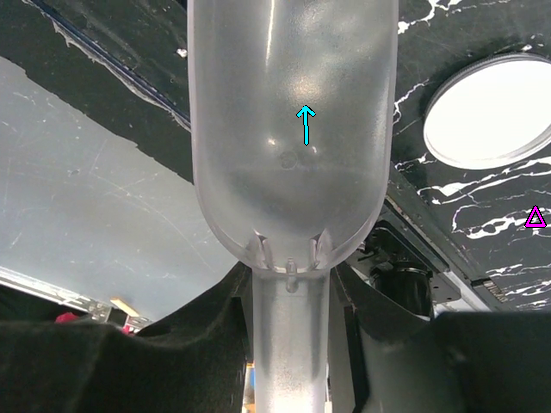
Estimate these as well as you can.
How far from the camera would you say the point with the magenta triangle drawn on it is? 31.1 centimetres
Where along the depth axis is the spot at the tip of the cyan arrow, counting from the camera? 10.3 centimetres
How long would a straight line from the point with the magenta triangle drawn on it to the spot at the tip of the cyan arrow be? 30.4 centimetres
